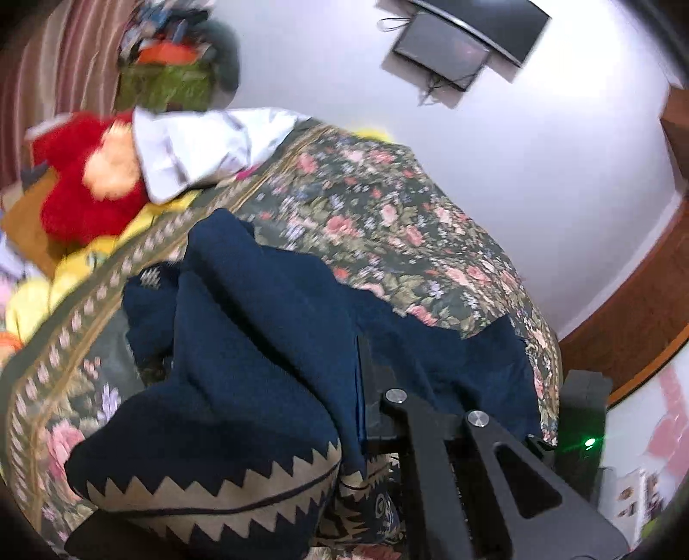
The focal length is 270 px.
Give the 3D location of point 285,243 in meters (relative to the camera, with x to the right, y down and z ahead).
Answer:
(-0.076, -0.043, 0.328)

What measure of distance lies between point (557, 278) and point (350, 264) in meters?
1.931

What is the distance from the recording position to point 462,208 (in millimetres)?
1378

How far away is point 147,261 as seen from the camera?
0.201m

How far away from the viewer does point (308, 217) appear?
41.5cm

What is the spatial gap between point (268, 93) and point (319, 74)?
11.98 inches

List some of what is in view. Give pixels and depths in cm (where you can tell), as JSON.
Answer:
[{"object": "white cloth", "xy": [198, 147], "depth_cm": 36.8}, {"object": "red plush toy", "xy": [86, 185]}, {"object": "dark screen", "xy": [452, 52]}, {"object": "striped curtain", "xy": [48, 65]}]

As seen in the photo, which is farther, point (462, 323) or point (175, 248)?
point (462, 323)

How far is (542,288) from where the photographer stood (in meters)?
1.574

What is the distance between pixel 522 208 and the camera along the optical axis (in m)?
1.273

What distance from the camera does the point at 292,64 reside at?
1.023m

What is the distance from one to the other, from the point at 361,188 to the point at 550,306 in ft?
6.654

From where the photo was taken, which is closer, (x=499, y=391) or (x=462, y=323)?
(x=499, y=391)

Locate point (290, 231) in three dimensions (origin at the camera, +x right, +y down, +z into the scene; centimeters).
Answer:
(-7.4, -6.0, 34.2)

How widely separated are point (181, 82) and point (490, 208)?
5.871 ft

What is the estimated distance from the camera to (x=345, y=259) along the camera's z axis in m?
0.346

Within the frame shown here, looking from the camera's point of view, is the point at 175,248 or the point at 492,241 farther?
the point at 492,241

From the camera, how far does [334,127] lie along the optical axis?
2.069ft
